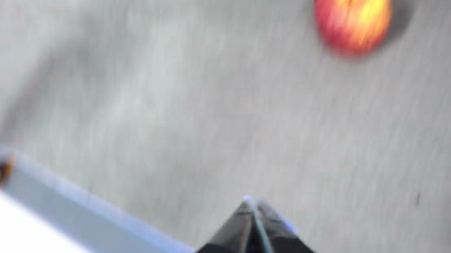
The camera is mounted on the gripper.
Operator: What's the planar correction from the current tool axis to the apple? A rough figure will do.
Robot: Adjust 90 mm to the right and 60 mm up.
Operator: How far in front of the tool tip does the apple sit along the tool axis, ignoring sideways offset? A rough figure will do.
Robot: 232 mm ahead.
